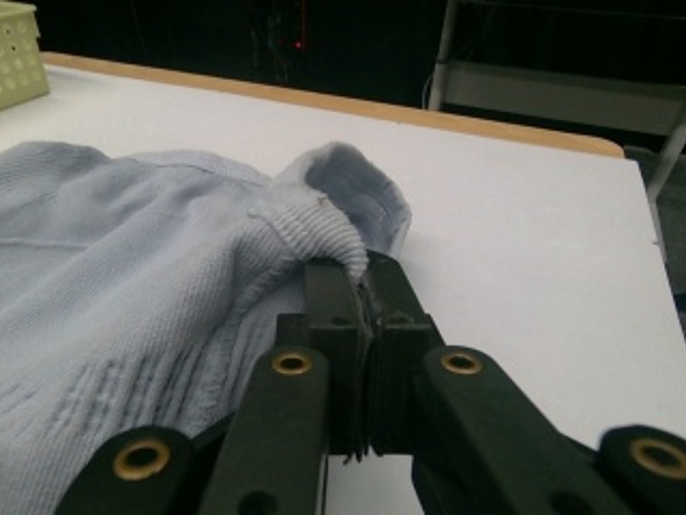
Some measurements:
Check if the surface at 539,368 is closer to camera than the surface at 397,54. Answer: yes
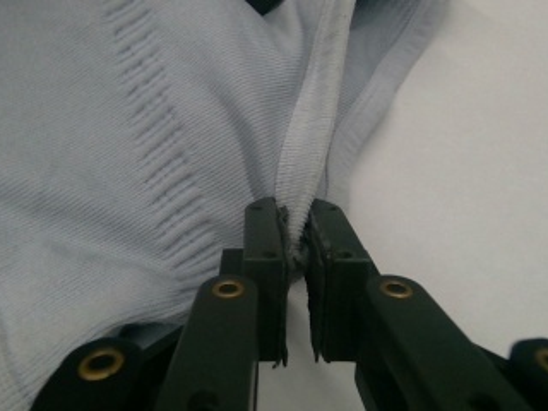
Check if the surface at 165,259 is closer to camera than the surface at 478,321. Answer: yes
